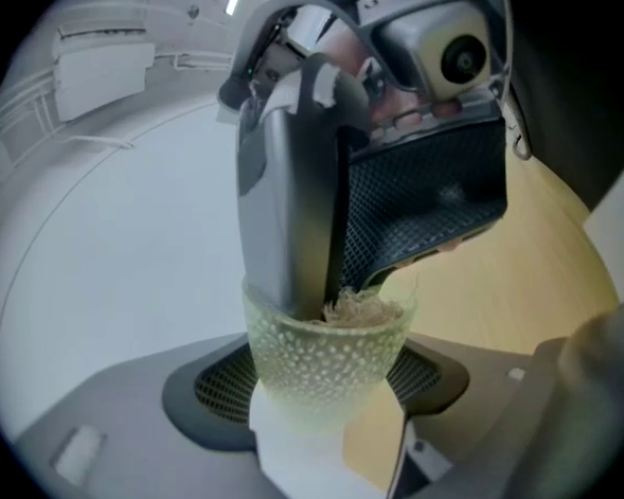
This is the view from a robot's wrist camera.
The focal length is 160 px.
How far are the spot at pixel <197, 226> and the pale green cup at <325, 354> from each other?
589mm

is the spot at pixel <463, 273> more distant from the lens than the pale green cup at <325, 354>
yes

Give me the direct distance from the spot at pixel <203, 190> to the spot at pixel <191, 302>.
444mm

